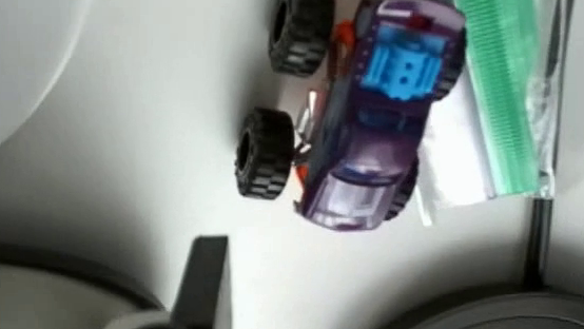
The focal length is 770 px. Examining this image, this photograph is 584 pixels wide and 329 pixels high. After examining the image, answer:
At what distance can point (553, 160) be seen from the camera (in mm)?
262

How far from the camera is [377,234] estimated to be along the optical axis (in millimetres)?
260

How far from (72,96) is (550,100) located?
14.8 cm

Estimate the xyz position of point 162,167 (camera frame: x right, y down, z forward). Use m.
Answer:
(-0.038, 0.001, 0.230)

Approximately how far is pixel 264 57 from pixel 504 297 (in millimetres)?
126

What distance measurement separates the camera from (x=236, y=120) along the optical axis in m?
0.23

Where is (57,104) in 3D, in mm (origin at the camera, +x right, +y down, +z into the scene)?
(-65, -16, 213)

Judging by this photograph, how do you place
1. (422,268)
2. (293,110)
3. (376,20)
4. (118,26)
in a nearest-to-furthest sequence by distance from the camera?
(376,20) < (118,26) < (293,110) < (422,268)

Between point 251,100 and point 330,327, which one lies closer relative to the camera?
point 251,100

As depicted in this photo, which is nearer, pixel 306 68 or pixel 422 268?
pixel 306 68

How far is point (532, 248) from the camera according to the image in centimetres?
27.9

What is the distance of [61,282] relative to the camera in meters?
0.23

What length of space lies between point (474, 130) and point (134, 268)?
0.383 feet

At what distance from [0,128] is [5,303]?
0.05 meters

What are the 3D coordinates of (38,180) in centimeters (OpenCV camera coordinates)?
(-7.3, 0.5, 22.2)

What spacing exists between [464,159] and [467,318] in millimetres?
59

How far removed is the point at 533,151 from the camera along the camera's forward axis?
255mm

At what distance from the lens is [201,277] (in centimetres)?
13.5

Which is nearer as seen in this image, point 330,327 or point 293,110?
point 293,110

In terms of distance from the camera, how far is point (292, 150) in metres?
0.22

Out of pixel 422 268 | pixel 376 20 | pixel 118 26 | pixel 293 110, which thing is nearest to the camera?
pixel 376 20

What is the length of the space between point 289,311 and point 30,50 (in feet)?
0.41

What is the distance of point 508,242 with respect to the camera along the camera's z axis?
0.905 ft
